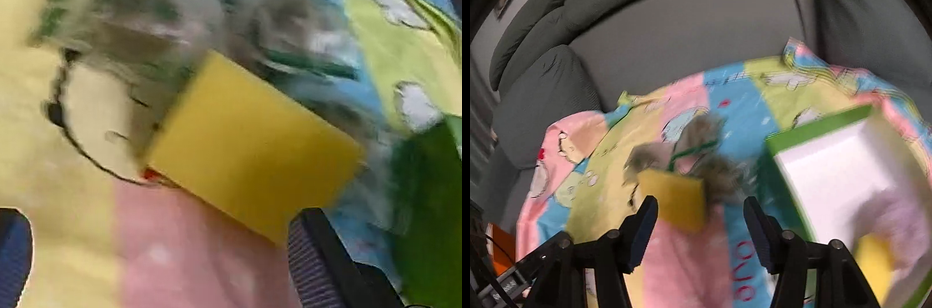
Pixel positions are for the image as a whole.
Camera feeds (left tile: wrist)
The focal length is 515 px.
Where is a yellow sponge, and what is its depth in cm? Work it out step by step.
Pixel: (252, 165)
Edges: (219, 211), (289, 98)
Apparent size = √((289 - 219)² + (211 - 98)²) = 133 px
Actual size ≈ 6.5 cm
Depth = focal length × actual size / apparent size = 515 × 6.5 / 133 = 25.2 cm
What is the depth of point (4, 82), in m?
0.250
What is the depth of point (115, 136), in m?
0.263
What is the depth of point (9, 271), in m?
0.099
